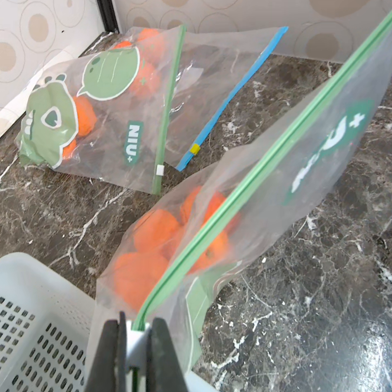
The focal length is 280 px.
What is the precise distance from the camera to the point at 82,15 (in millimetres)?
673

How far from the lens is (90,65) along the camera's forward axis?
0.442 m

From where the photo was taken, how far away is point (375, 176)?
448 mm

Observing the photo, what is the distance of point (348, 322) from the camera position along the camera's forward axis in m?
0.358

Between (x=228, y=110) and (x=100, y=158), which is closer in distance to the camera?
(x=100, y=158)

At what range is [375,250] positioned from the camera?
15.62 inches

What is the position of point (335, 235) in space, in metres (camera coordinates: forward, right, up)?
(0.407, 0.170, -0.044)

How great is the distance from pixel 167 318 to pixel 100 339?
0.099 ft

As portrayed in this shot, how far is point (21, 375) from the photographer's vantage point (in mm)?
314

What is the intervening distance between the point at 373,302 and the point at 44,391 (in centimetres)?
38.6

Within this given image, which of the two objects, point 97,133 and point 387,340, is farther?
point 97,133

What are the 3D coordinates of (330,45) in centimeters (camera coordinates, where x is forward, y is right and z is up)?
(61.9, 26.2, 28.8)

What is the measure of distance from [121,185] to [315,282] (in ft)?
0.921

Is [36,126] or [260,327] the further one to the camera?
[36,126]

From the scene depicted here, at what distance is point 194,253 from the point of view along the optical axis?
0.104 meters

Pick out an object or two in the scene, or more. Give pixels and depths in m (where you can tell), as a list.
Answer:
- green zip strip (276, 151)
- white slider (136, 342): 0.088 m

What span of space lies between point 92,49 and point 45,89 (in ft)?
0.940

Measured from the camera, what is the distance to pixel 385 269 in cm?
38.7
